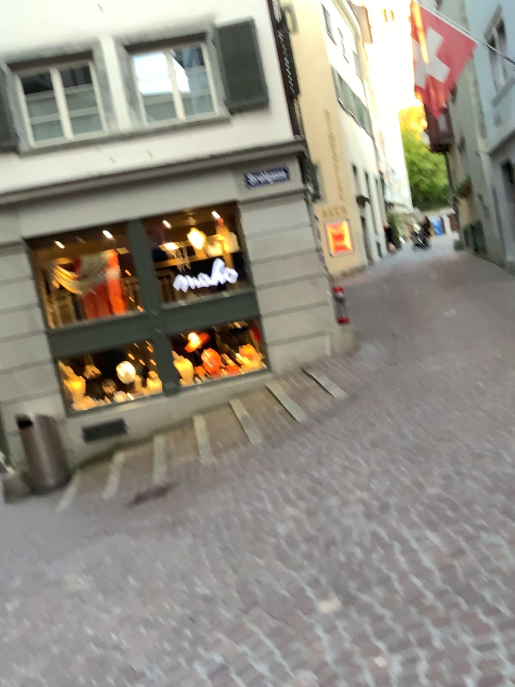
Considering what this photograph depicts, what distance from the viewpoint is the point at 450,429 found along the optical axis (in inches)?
194

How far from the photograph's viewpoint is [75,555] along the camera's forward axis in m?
4.74

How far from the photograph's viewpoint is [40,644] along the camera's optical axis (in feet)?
11.2

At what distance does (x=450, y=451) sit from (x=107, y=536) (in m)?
2.96

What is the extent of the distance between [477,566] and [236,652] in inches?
47.7

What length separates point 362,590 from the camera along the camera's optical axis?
2.86 meters

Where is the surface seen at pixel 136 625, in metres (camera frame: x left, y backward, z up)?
(0.67, -3.25, -1.63)

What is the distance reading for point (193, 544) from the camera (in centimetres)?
425

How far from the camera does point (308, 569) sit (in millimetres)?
3277

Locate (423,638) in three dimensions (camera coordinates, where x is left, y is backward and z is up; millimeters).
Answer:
(-684, -2348, -1235)

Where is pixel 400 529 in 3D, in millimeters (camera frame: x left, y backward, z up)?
(-851, -3412, -1143)

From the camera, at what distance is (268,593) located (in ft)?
10.3

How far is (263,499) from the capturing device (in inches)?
188

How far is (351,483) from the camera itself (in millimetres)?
4441
